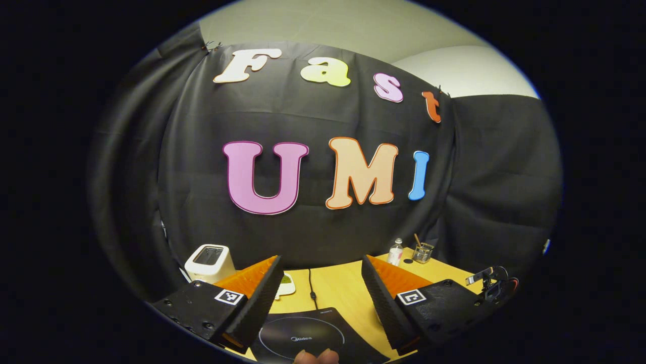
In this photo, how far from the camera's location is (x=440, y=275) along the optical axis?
43.9 centimetres

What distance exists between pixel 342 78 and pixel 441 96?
837 mm

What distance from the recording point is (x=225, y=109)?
46.3 cm

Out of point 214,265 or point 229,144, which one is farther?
point 229,144

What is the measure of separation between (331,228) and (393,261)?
0.310 metres

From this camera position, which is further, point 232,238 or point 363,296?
point 232,238

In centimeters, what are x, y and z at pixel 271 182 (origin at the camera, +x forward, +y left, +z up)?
(53.2, 17.7, 0.7)

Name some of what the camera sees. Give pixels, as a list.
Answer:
- person (313, 361)

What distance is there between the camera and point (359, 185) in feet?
1.992

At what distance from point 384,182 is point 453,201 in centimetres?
63.4

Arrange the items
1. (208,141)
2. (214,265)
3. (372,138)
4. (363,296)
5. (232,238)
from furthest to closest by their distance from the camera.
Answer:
(372,138) > (232,238) > (208,141) > (363,296) > (214,265)

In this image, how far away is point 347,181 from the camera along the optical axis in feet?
1.936

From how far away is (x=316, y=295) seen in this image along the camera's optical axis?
41.9 centimetres

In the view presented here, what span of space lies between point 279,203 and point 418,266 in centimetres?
68.7

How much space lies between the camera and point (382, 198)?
658mm

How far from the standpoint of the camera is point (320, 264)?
0.620 meters

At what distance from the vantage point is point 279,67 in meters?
0.498

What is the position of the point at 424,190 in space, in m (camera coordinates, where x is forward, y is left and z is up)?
(0.756, -0.552, -0.038)
